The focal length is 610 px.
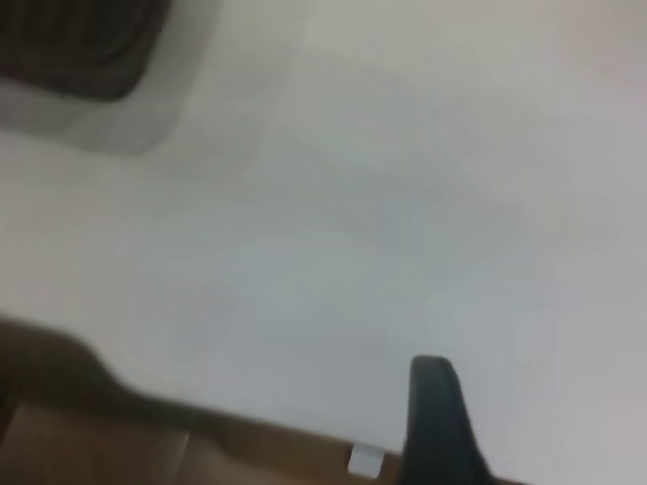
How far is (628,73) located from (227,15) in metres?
0.325

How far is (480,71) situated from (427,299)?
19.4 centimetres

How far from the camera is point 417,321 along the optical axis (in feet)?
1.389

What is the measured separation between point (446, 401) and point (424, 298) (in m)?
0.329

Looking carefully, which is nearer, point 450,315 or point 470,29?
point 450,315

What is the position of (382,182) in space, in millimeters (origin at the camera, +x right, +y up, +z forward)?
(48, 48, 455)

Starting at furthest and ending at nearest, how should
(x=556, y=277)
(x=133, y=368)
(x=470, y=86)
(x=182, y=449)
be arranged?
(x=182, y=449) → (x=470, y=86) → (x=556, y=277) → (x=133, y=368)

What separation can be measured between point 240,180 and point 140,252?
0.087 metres

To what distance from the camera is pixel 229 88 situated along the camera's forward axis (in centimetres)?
46.9

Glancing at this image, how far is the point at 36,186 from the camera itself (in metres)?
0.433

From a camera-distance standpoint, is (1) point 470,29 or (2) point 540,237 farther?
(1) point 470,29

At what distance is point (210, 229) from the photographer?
433mm

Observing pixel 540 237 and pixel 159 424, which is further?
pixel 159 424

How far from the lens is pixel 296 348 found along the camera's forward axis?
411 millimetres

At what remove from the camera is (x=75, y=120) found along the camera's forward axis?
45.0 cm

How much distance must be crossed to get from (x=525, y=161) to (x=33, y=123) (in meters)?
0.363

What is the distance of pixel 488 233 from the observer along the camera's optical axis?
1.471 feet

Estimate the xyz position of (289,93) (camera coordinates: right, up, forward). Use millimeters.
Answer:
(-22, 118, 471)

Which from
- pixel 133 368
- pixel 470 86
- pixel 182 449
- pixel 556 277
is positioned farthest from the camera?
pixel 182 449

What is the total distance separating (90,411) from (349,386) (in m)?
0.999

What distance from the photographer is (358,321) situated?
42.0 centimetres

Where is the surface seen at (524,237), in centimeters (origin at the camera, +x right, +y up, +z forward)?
(15.0, 0.7, 45.0)

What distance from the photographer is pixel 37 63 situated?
357mm
